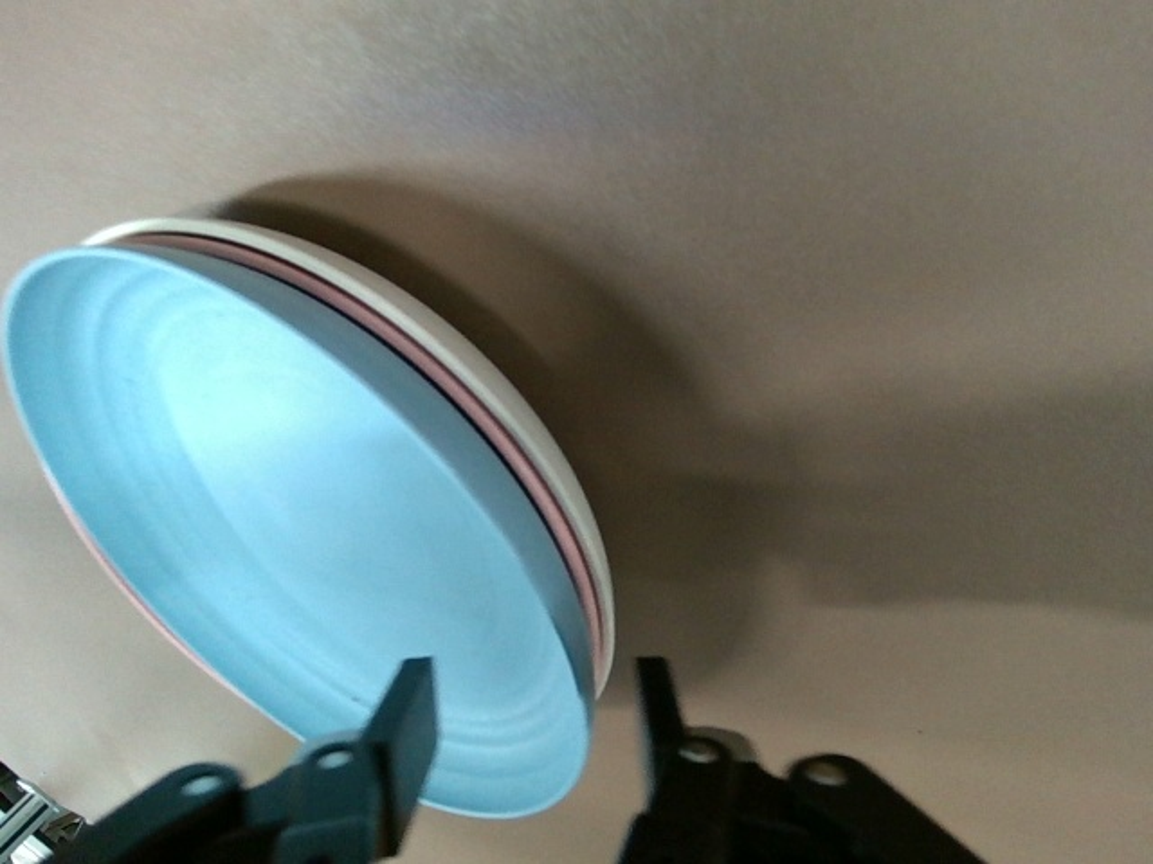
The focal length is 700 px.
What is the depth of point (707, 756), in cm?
11.3
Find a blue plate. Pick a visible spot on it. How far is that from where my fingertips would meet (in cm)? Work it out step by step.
Where the fingertips would meet: at (535, 688), depth ≈ 16.4 cm
Blue plate: at (269, 506), depth ≈ 23.4 cm
Forward = object depth - fingertip depth = 23.4 - 16.4 = 7.0 cm
Right of the fingertips ≈ -9.4 cm
Down from the fingertips ≈ -3.5 cm
Straight-line distance = √(forward² + right² + down²) = √(7.0² + (-9.4)² + (-3.5)²) = 12.2 cm
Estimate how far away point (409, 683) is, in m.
0.14
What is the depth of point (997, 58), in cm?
10.5
